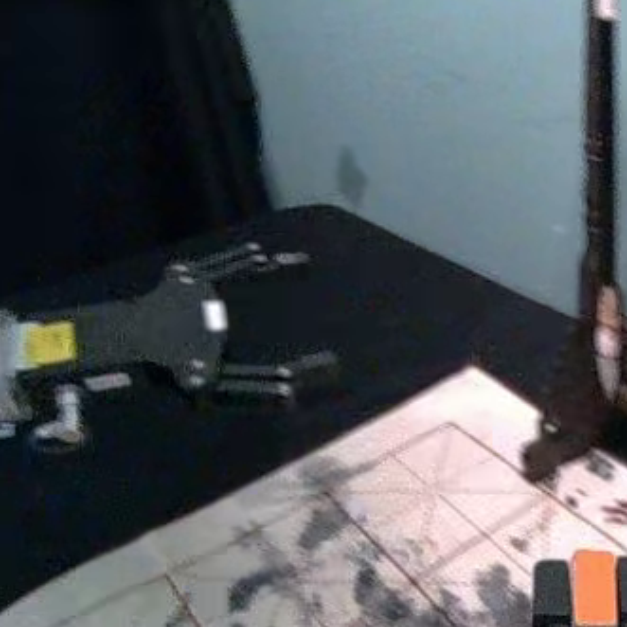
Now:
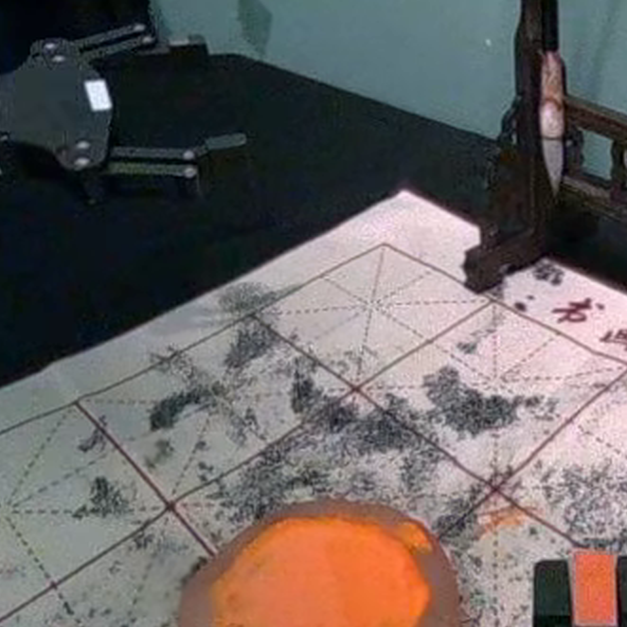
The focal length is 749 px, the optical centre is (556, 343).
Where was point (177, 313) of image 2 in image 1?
[260, 485]
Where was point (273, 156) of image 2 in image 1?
[357, 319]
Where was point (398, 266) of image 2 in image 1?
[462, 448]
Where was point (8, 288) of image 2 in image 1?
[117, 448]
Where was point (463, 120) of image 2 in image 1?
[530, 289]
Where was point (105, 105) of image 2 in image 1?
[220, 324]
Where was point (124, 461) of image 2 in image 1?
out of view
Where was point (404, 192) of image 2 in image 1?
[472, 370]
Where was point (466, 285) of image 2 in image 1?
[523, 474]
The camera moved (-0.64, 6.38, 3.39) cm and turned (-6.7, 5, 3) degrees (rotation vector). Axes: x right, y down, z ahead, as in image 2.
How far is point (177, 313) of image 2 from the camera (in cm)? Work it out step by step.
In image 1: (260, 485)
Lens distortion: small
Without the rotation = (260, 485) rotated by (6.7, -5, -3) degrees = (193, 417)
Disparity in y = 417 - 313 = 104 px
Pixels from centre = 417 - 343 = 74 px
Depth = (focal length * move down - pixels from centre * move ahead) / disparity = (749 * 6.38 - 74 * 3.39) / 104 = (4778.62 - 250.86) / 104 = 4527.76 / 104 = 43.5 cm
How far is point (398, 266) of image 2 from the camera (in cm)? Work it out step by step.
In image 1: (462, 448)
Lens distortion: small
Without the rotation = (462, 448) rotated by (6.7, -5, -3) degrees = (399, 367)
Disparity in y = 367 - 266 = 101 px
Pixels from centre = 367 - 343 = 24 px
Depth = (focal length * move down - pixels from centre * move ahead) / disparity = (749 * 6.38 - 24 * 3.39) / 101 = (4778.62 - 81.36) / 101 = 4697.26 / 101 = 46.5 cm
